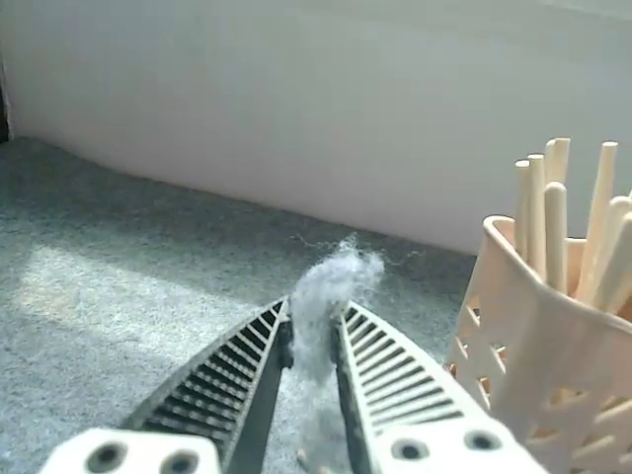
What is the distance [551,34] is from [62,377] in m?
0.451

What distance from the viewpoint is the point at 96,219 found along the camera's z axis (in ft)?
1.453

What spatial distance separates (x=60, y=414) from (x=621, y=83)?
0.487 meters

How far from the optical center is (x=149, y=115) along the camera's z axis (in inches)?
19.96

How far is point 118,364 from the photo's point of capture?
0.967 ft

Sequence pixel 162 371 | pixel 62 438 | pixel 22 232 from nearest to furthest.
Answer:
pixel 62 438 → pixel 162 371 → pixel 22 232

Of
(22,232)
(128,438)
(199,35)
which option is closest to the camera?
(128,438)

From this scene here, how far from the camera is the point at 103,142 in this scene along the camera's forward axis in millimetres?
540

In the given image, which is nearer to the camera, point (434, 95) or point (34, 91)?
point (434, 95)

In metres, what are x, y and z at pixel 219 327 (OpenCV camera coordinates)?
(-0.074, 0.069, 0.340)

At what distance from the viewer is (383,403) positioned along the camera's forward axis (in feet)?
0.292

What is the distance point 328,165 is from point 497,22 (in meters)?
0.204

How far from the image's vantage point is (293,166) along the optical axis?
49.4 cm

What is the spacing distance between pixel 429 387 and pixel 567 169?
0.407 m

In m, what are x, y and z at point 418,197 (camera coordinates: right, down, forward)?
(0.109, -0.042, 0.476)

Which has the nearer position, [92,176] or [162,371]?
[162,371]

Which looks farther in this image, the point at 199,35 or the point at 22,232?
the point at 199,35

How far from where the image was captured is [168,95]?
491mm

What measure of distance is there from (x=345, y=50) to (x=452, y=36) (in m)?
0.098

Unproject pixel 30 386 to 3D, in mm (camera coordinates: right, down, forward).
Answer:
(-174, 91, 271)

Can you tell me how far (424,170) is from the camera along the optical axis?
460mm

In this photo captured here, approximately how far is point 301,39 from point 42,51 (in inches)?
11.88

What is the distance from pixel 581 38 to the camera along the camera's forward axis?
14.59 inches
